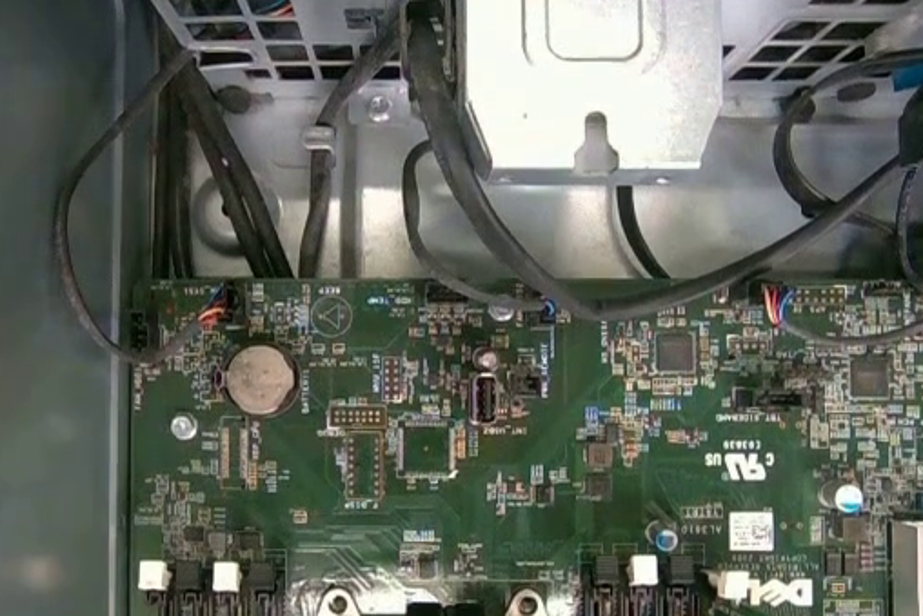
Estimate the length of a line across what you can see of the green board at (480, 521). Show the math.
Real span ~ 22.5 cm
Endpoints: (131, 514), (886, 531)
Span in pixels = sqrt((886 - 131)**2 + (531 - 514)**2) = 755 px
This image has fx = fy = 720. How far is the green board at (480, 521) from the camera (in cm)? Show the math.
Depth = focal length * real span / span in pixels = 720 * 22.5 / 755 = 21.5 cm
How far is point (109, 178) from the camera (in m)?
0.204
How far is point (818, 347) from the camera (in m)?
0.213
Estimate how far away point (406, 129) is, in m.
0.230
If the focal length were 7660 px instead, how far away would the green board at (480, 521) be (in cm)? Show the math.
Depth = focal length * real span / span in pixels = 7660 * 22.5 / 755 = 228.3 cm
